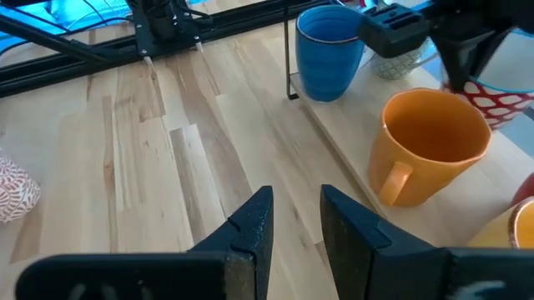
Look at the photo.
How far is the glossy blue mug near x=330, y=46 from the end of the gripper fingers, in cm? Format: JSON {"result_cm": 23.9}
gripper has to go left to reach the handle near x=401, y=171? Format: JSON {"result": false}
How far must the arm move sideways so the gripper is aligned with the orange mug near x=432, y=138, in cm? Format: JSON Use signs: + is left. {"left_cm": -15.6}
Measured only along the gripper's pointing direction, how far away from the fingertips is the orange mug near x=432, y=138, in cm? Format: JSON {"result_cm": 17.2}
